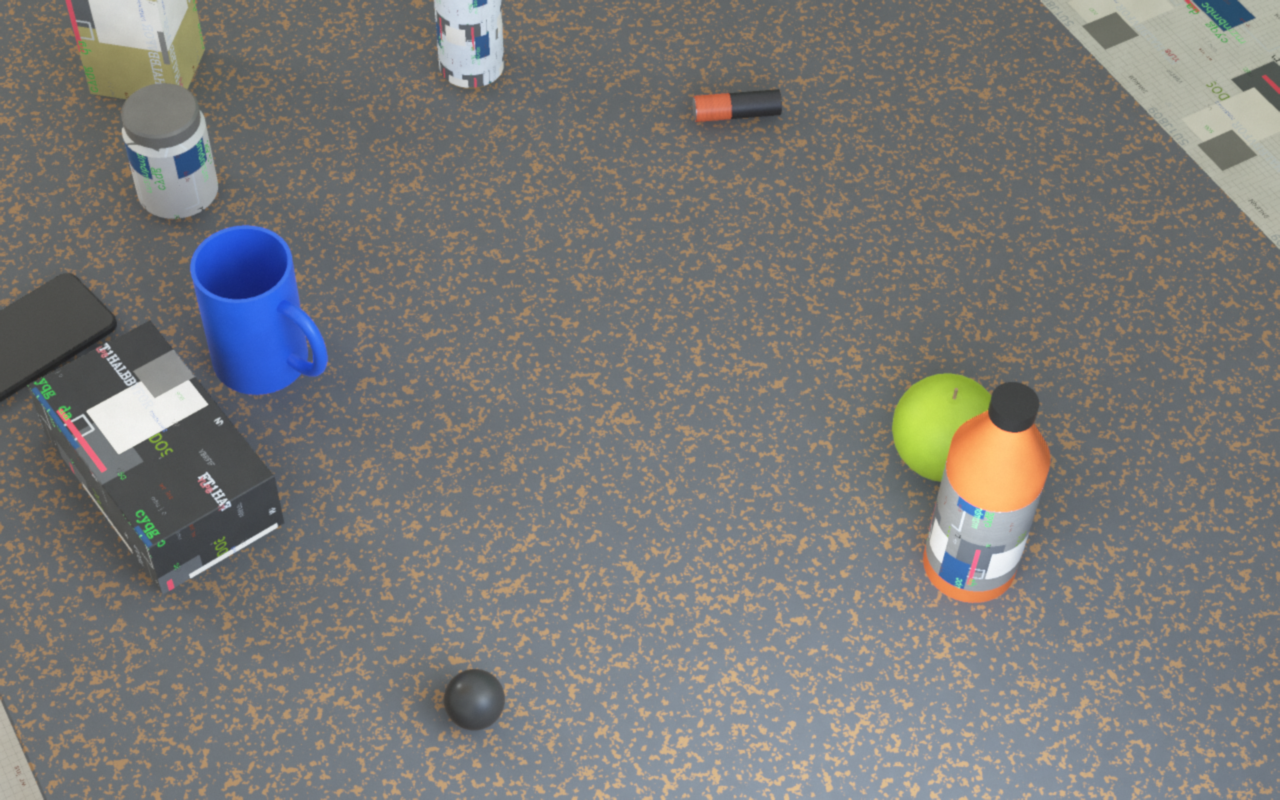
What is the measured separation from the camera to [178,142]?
1557 mm

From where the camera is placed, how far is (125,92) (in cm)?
169.0

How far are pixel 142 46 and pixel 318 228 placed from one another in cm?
20.3

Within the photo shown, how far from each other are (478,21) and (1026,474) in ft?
1.977

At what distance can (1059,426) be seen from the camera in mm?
1525

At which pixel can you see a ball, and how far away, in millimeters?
(474, 699), 1341 millimeters

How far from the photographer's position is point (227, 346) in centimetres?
148.3

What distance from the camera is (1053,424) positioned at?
5.007 ft

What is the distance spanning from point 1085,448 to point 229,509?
0.608 m

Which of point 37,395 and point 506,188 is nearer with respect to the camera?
point 37,395

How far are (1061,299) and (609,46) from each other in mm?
436

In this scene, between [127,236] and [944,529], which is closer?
[944,529]

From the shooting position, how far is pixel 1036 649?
141.5 cm

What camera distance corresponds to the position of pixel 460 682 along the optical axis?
1.347m

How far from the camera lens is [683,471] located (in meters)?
1.494

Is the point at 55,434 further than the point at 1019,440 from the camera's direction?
Yes

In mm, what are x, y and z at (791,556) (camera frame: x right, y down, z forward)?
(105, 109, 1454)

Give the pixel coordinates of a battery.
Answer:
[737,105]

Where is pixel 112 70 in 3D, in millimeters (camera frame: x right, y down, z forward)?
(-421, -263, 1672)
